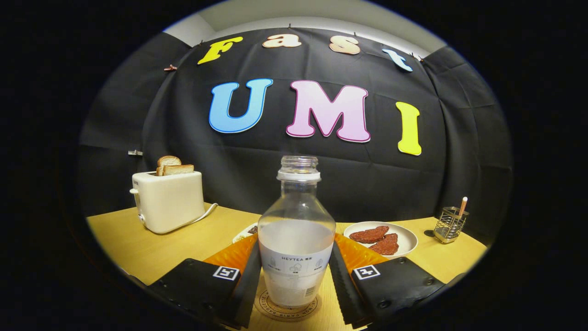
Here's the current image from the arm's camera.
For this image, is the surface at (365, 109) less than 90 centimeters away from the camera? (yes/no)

Yes

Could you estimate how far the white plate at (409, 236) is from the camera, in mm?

About 277 millimeters

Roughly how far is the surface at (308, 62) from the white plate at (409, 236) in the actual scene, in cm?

About 87.1 centimeters

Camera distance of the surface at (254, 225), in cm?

About 33.1 centimeters

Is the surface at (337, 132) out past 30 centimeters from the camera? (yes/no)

Yes

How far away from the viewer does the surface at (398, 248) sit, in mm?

About 254 millimeters

